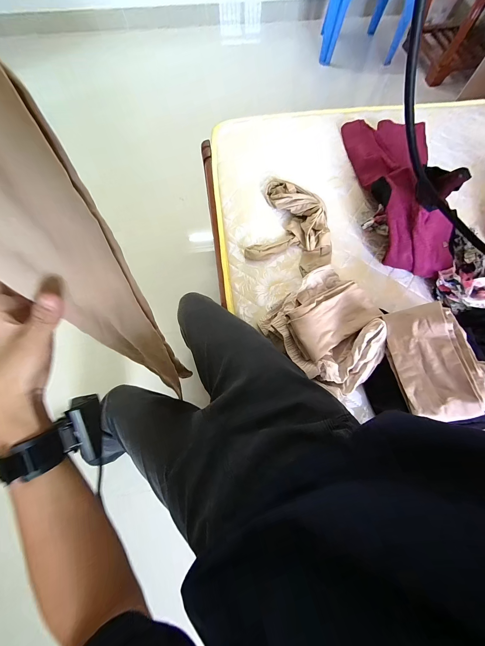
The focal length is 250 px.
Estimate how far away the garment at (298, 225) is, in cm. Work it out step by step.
Opposite edges: (283, 179), (256, 261)
Physical size ≈ 23.0 cm
Size in the image = √((283 − 256)² + (261 − 179)²) = 86 px
Depth = focal length × physical size / size in the image = 250 × 23.0 / 86 = 66.9 cm
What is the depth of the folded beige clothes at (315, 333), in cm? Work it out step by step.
Opposite edges: (287, 296), (370, 376)
Physical size ≈ 25.6 cm
Size in the image = √((370 − 287)² + (376 − 296)²) = 115 px
Depth = focal length × physical size / size in the image = 250 × 25.6 / 115 = 55.7 cm
